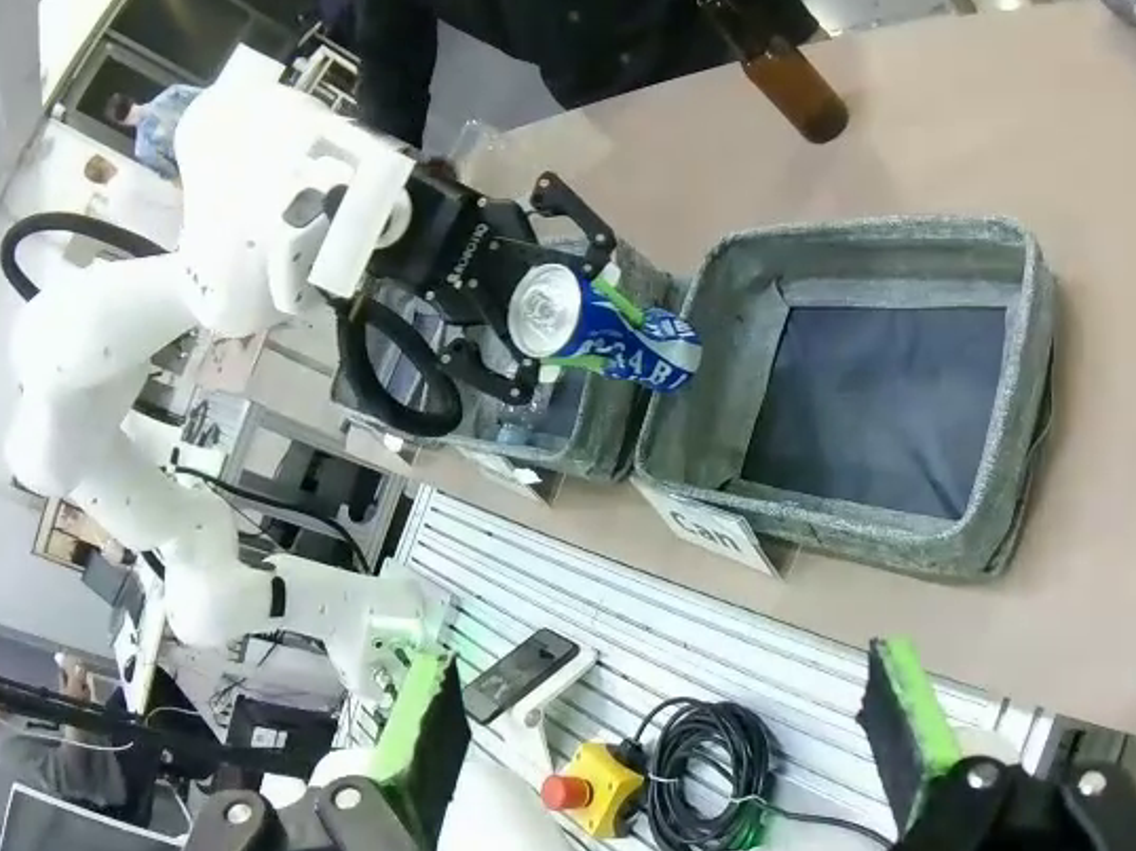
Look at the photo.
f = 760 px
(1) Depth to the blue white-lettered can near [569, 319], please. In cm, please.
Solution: 40.9 centimeters
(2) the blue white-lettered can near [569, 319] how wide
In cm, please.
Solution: 4.5 centimeters
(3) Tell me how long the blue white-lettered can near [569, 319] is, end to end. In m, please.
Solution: 0.121 meters
